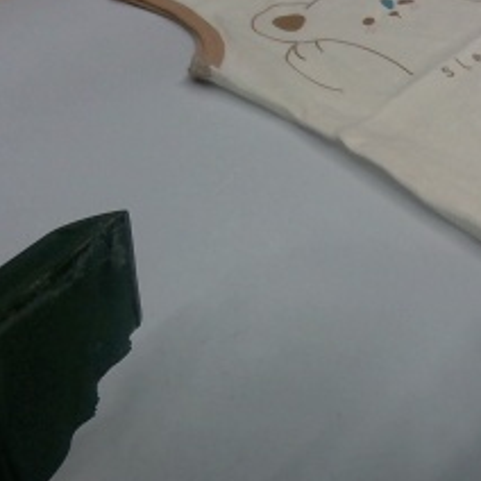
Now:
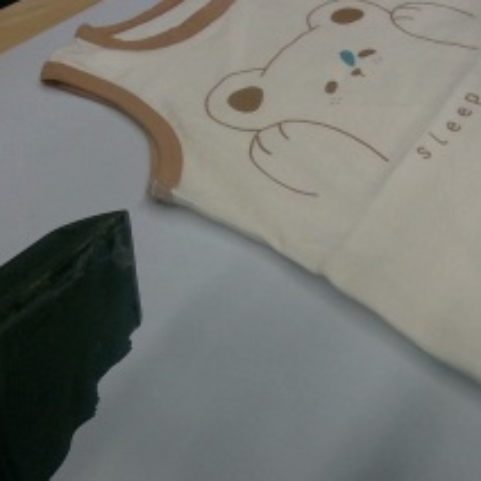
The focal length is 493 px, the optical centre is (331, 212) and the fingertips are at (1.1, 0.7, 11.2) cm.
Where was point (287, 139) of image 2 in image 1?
[321, 51]
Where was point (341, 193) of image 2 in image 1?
[365, 91]
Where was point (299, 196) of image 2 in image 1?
[326, 90]
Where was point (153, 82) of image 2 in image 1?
[207, 3]
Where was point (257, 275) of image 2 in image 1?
[277, 138]
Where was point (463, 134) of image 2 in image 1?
out of view
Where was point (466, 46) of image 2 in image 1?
out of view
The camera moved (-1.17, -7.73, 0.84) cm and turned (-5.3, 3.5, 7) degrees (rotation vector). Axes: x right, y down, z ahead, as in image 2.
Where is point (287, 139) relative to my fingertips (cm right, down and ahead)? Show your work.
In image 1: (321, 51)
Lens distortion: small
Corrected for the turn = (321, 51) rotated by (5.3, -3.5, -7) degrees = (267, 2)
Disparity in y = 2 - 139 = -137 px
Pixels from centre = 2 - 212 = -210 px
Depth = (focal length × move down - pixels from centre × move ahead) / disparity = (493 × (-7.73) - (-210) × 0.84) / (-137) = (-3810.89 - (-176.4)) / (-137) = -3634.49 / (-137) = 26.5 cm
Right of the camera = (x - centre x) × depth / focal length = (287 - 331) × 26.5 / 493 = -2.4 cm
Down from the camera = (y - centre y) × depth / focal length = (139 - 212) × 26.5 / 493 = -3.9 cm
Offset = (right, down, depth) - fingertips = (-2.4, -3.9, 26.5) - (1.1, 0.7, 11.2) = (-3.5, -4.6, 15.3) cm
Would closing now pinch that exact spot? no
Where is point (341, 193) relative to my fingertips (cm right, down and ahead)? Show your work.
In image 1: (365, 91)
Lens distortion: small
Corrected for the turn = (365, 91) rotated by (5.3, -3.5, -7) degrees = (317, 40)
Disparity in y = 40 - 193 = -153 px
Pixels from centre = 40 - 212 = -172 px
Depth = (focal length × move down - pixels from centre × move ahead) / disparity = (493 × (-7.73) - (-172) × 0.84) / (-153) = (-3810.89 - (-144.48)) / (-153) = -3666.41 / (-153) = 24.0 cm
Right of the camera = (x - centre x) × depth / focal length = (341 - 331) × 24.0 / 493 = 0.5 cm
Down from the camera = (y - centre y) × depth / focal length = (193 - 212) × 24.0 / 493 = -0.9 cm
Offset = (right, down, depth) - fingertips = (0.5, -0.9, 24.0) - (1.1, 0.7, 11.2) = (-0.6, -1.6, 12.8) cm
Would closing now pinch that exact spot? no
